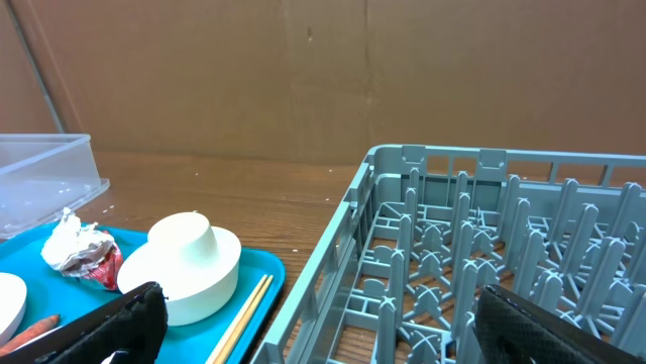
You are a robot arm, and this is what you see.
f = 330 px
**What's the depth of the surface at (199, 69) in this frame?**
0.672 m

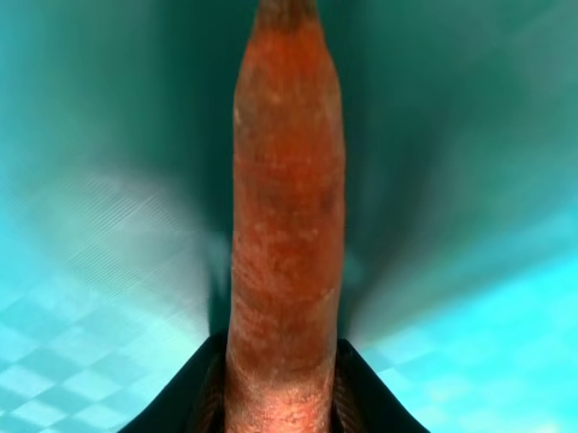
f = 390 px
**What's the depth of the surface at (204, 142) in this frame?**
0.066 m

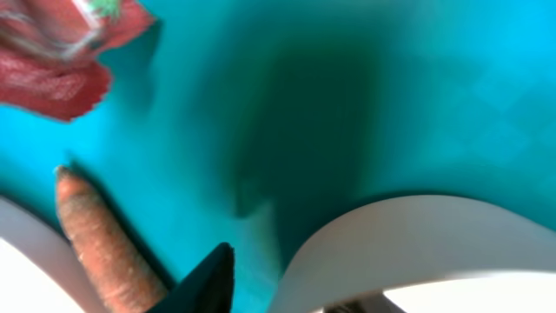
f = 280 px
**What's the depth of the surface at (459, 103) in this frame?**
0.084 m

